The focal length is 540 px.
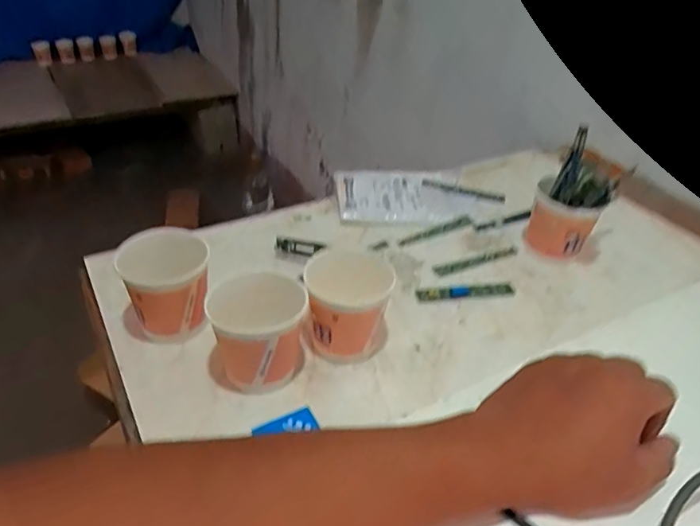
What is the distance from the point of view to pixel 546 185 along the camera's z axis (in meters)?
0.537

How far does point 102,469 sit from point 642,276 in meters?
0.510

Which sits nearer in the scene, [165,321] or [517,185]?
[165,321]

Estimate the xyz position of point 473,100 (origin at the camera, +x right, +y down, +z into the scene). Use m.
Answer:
(0.223, -0.292, 0.975)

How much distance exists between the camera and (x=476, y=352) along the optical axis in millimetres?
445

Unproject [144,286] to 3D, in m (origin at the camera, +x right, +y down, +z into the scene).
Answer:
(-0.148, 0.017, 0.384)

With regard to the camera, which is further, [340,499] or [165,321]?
[165,321]

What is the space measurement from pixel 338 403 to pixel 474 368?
11.8 cm

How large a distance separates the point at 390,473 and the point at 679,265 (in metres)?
0.441

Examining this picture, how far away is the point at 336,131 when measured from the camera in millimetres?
1524

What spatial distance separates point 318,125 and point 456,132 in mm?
649

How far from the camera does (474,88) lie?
96.7cm

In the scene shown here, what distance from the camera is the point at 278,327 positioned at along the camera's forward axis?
356 millimetres

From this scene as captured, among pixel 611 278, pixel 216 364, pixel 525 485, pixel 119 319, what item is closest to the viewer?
pixel 525 485

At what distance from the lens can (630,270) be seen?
1.797 ft

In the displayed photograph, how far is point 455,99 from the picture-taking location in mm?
1016

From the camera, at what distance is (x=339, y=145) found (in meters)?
1.556

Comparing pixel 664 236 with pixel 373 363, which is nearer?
pixel 373 363

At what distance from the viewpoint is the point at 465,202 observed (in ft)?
2.084

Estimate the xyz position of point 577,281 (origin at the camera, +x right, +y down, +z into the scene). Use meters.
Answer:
(0.223, 0.018, 0.529)

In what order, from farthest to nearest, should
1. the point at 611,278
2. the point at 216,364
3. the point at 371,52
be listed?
the point at 371,52
the point at 611,278
the point at 216,364

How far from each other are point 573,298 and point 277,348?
0.961 feet

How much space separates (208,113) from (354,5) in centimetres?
91.7
